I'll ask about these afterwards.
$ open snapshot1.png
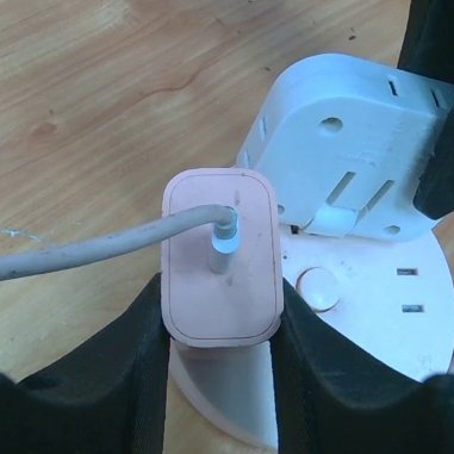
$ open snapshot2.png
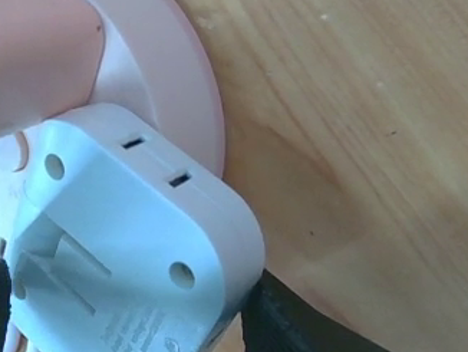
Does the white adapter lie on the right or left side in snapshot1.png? right
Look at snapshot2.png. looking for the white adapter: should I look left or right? left
